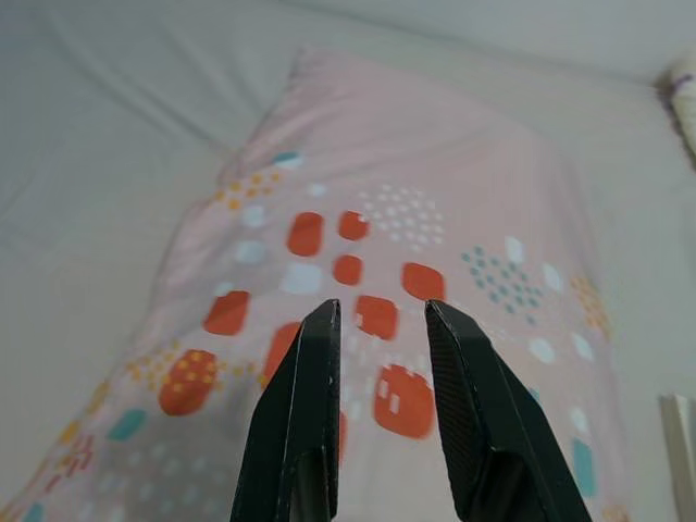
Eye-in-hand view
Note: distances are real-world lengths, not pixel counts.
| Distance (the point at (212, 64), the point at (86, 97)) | 19.1 centimetres |
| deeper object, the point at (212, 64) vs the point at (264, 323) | the point at (212, 64) |
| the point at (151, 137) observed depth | 58.0 centimetres |
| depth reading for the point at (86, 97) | 62.4 centimetres |
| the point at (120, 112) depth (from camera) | 60.7 centimetres |
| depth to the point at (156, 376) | 23.8 centimetres |
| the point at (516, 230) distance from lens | 34.9 centimetres |
